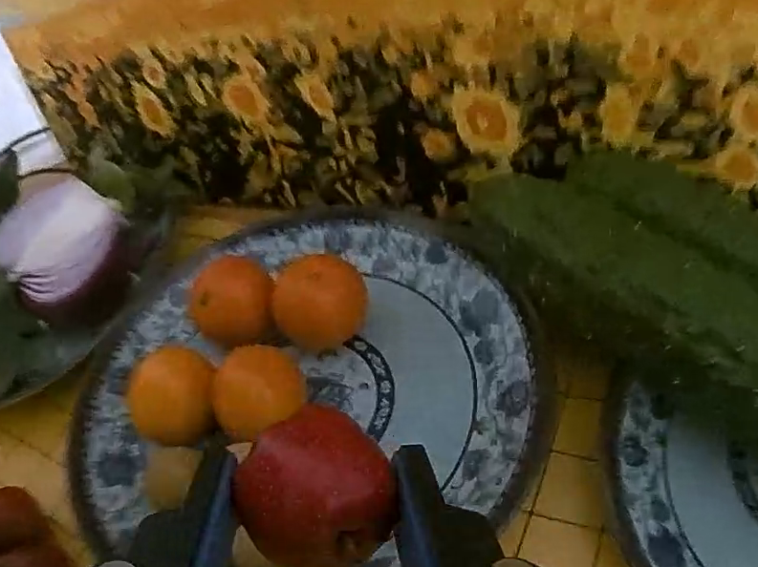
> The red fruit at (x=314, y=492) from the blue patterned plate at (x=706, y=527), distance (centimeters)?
12.2 cm
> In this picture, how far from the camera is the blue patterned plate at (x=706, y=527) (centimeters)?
13.4 cm
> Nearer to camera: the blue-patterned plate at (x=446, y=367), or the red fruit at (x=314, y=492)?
the red fruit
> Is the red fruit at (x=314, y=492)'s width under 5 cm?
yes
